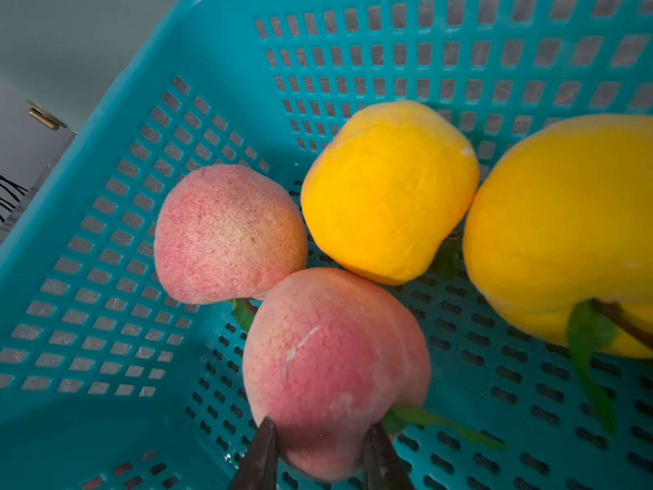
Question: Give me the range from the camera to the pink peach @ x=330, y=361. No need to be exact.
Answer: It's roughly 9 cm from the lens.

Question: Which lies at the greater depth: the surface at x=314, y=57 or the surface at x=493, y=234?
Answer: The surface at x=314, y=57, by depth.

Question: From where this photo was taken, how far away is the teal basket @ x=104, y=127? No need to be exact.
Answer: The teal basket @ x=104, y=127 sits about 13 cm away.

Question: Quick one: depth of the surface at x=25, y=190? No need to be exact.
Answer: Looks like 42 cm.

